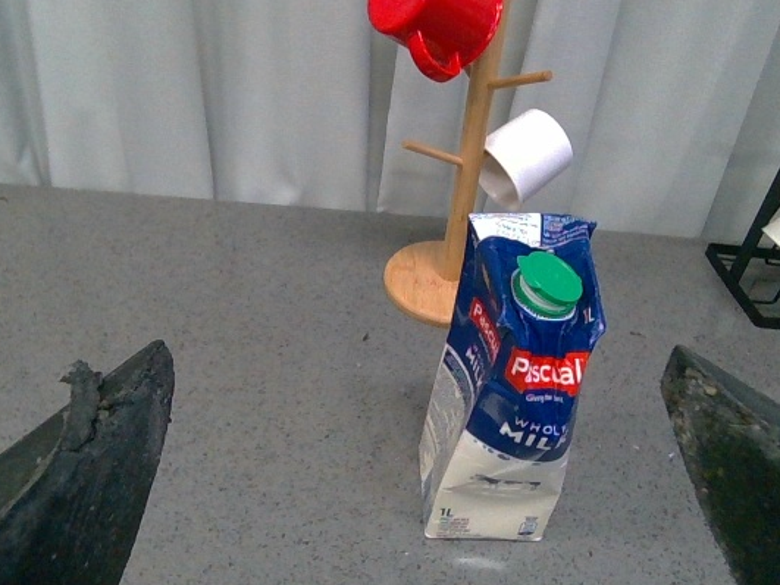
[INFO] distance from fingertips to the milk carton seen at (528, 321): 18.3 cm.
[INFO] L/R of the cup seen at (528, 152) w.r.t. gripper: Right.
[INFO] jaw alignment to the red mug: Right: 4.3 cm and up: 1.7 cm.
[INFO] approach-axis distance from the gripper tips to the green cap: 14.9 cm.
